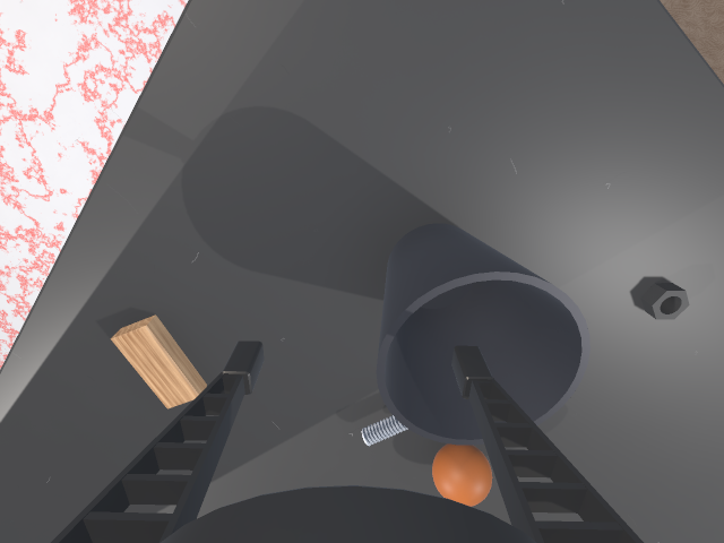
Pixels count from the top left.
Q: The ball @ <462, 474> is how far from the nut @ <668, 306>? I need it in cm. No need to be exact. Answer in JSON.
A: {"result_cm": 16}
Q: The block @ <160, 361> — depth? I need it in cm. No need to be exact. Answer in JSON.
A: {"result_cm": 23}
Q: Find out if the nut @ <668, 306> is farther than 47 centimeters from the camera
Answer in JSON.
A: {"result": false}
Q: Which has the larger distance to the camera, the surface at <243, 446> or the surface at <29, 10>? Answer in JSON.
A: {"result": "surface at <29, 10>"}
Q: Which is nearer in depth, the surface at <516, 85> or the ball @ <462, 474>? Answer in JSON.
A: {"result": "surface at <516, 85>"}
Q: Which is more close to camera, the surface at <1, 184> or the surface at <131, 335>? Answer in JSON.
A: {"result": "surface at <131, 335>"}
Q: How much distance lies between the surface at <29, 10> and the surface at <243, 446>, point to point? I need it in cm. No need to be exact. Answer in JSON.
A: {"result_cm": 89}
